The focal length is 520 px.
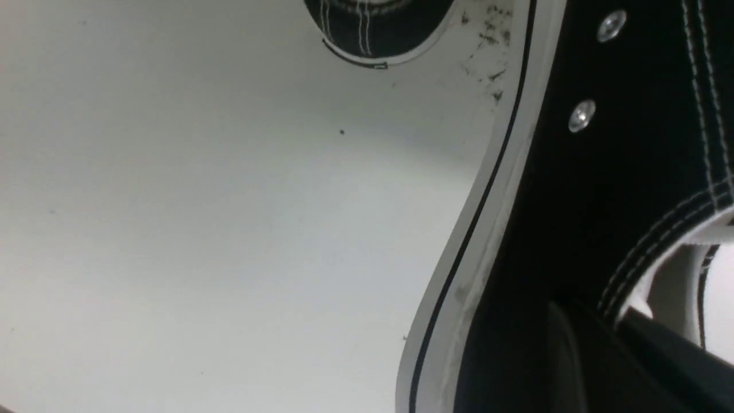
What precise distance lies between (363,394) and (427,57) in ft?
0.754

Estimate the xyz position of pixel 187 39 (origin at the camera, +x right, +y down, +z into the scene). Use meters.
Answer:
(-0.129, -0.120, 0.354)

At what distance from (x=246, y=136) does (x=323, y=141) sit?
0.053 m

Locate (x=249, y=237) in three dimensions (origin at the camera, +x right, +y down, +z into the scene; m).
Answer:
(-0.088, 0.014, 0.354)

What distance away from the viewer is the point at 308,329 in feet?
1.167

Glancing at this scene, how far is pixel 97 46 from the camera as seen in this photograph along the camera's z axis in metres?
0.361

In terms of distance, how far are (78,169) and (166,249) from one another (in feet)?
0.275

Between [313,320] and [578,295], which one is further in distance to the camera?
[313,320]

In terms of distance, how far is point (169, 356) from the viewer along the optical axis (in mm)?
366

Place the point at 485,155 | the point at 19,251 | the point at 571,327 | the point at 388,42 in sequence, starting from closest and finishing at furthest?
1. the point at 571,327
2. the point at 388,42
3. the point at 485,155
4. the point at 19,251

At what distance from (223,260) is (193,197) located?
4.7cm

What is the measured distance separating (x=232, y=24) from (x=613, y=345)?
33.0 centimetres

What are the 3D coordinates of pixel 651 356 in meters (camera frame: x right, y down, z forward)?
(0.046, 0.024, 0.089)

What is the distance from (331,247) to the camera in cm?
35.1

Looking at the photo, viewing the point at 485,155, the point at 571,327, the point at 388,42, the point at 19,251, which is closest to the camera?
the point at 571,327

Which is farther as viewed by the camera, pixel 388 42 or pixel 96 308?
pixel 96 308

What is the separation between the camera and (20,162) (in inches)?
14.58

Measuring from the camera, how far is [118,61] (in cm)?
35.9

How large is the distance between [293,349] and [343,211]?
0.331 feet

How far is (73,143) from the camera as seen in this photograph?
365 mm

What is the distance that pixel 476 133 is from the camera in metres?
0.337

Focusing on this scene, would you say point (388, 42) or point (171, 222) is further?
point (171, 222)

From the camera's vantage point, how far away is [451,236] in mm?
342
